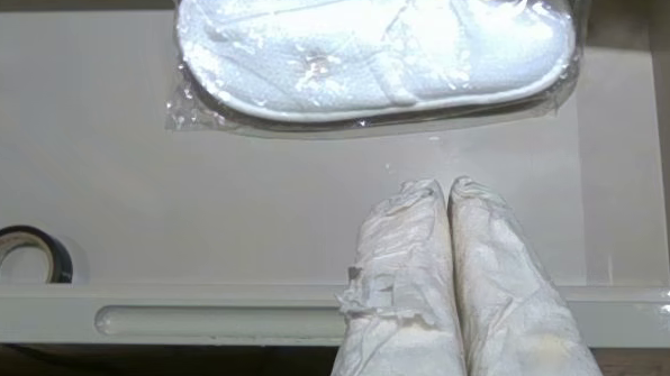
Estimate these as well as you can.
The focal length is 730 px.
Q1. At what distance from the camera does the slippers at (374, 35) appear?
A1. Close to 508 mm.

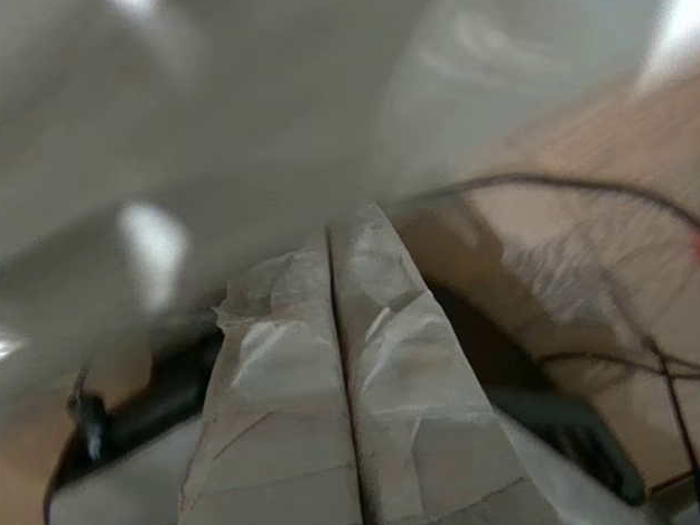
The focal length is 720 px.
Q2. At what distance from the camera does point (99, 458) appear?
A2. Close to 583 mm.

